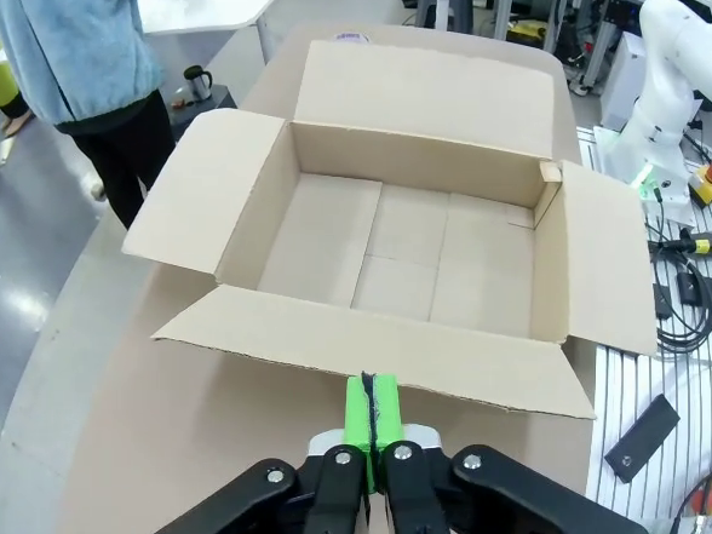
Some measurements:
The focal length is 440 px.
<question>Depth-wise, how much farther is point x=101, y=254 than point x=322, y=241 in centimeters? Leave out the unit.</question>
<answer>105.8</answer>
<question>So which is further, point x=40, y=453 or point x=526, y=200?</question>
<answer>point x=40, y=453</answer>
<question>Guess how far point x=574, y=515 is from the lens. [centimeters] Leave out the unit.</question>
<answer>7.4</answer>
<question>Between point x=526, y=200 and point x=407, y=46, what's the distance in centimeters? Leave out the unit.</question>
<answer>45.3</answer>
<question>the camera and point x=63, y=213 less than 400 cm apart?</question>
<answer>Yes.</answer>
<question>What's the z-distance of point x=407, y=46 from the camera in centimeters? Leave out the unit.</question>
<answer>82.3</answer>
<question>Estimate the true distance between point x=322, y=241 and point x=40, y=453. [centimeters] Leave out the unit.</question>
<answer>145.0</answer>
